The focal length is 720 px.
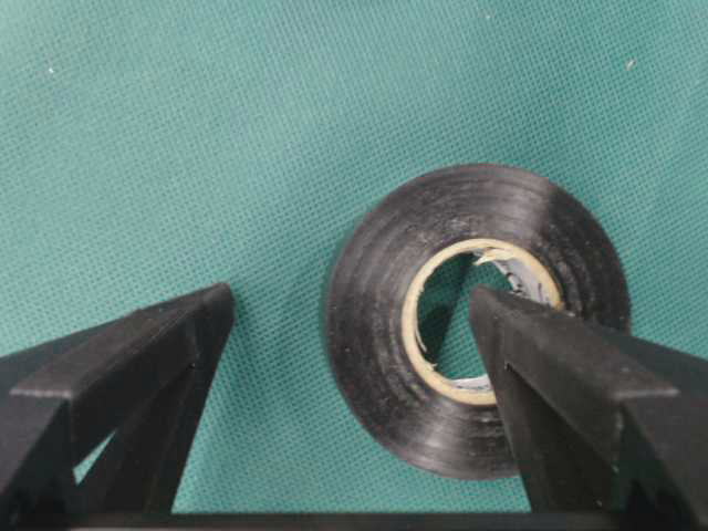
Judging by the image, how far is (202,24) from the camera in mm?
165

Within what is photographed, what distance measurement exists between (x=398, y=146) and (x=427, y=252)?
3.1cm

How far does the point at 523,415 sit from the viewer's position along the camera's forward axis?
126 mm

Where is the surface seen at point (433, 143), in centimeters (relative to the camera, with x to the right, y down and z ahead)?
(2.0, -3.2, 17.3)

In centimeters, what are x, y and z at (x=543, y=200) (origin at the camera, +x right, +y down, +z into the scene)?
(4.3, -1.7, 15.9)

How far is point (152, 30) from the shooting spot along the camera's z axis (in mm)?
163

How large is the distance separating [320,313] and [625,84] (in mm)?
96

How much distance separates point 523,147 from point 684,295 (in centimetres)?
5.7

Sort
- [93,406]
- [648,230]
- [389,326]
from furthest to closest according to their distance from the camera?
[648,230]
[389,326]
[93,406]

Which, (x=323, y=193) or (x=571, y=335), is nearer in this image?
(x=571, y=335)

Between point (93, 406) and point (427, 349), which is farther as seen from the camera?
point (427, 349)

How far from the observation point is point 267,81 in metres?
0.167

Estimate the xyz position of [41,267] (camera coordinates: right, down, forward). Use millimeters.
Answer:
(-69, -2, 161)

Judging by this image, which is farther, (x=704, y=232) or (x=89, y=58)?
(x=704, y=232)

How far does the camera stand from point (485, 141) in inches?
6.89

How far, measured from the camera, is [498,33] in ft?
0.573

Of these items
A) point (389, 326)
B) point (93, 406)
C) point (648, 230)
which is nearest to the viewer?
point (93, 406)

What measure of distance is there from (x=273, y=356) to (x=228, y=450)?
0.024 metres

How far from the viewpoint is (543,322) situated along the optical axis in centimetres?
11.8

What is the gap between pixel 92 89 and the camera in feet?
0.531

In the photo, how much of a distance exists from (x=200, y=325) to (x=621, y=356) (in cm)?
7.4

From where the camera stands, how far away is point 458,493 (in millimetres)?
176

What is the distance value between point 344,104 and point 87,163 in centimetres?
6.0
